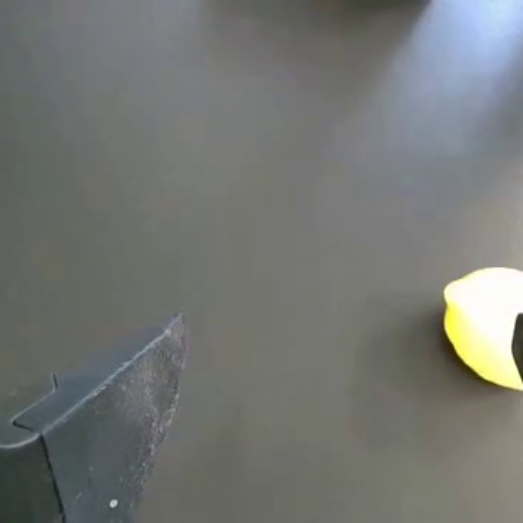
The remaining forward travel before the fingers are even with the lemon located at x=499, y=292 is 9.8 centimeters.
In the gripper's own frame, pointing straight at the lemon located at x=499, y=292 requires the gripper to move down.
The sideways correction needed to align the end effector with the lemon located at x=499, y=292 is 7.1 centimeters to the right.
